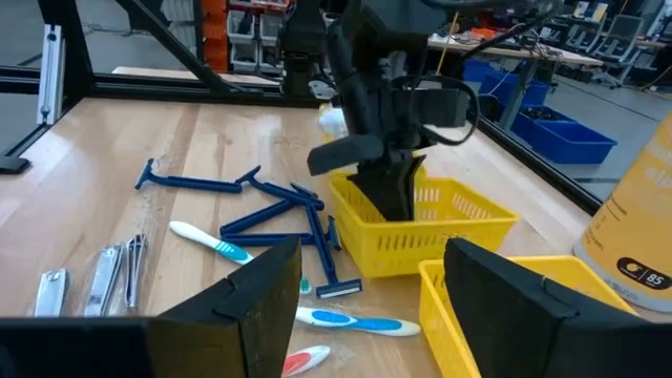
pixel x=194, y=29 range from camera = 2.55 meters
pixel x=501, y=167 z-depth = 0.56 meters
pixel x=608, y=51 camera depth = 4.15 meters
